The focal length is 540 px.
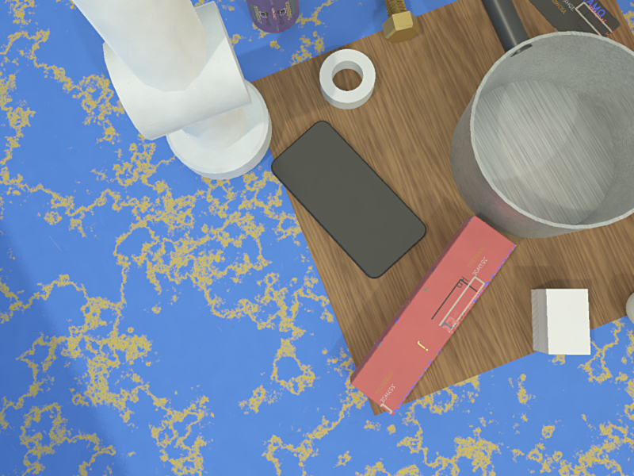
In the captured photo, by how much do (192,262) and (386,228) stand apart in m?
0.20

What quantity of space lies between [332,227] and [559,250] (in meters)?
0.23

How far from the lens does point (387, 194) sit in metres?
0.54

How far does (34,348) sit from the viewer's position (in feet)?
1.78

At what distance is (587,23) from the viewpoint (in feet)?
1.82

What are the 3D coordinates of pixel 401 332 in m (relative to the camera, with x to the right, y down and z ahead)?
(0.077, 0.086, 0.488)

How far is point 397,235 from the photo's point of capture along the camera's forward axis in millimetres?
530

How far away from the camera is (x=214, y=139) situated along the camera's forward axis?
19.10 inches

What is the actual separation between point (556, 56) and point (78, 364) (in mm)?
550

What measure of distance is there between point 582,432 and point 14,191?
0.62m

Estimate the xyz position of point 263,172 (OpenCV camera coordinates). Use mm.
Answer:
(-55, -67, 552)

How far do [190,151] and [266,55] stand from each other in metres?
0.14

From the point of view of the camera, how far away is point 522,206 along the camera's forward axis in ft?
1.75

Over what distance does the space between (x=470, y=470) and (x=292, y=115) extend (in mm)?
392

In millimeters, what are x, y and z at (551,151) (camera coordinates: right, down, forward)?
(235, -87, 538)

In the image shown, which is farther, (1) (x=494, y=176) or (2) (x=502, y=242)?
(1) (x=494, y=176)

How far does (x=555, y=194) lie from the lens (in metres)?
0.53

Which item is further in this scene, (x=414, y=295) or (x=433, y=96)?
(x=433, y=96)

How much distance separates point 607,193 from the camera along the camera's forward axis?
1.732 feet

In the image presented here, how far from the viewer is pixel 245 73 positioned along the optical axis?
1.852ft
